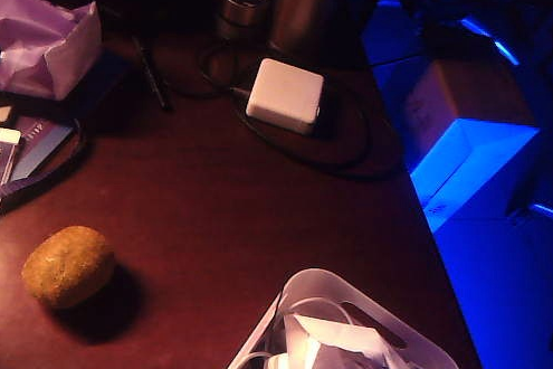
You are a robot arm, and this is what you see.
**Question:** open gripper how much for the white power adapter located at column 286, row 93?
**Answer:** About 7.8 cm.

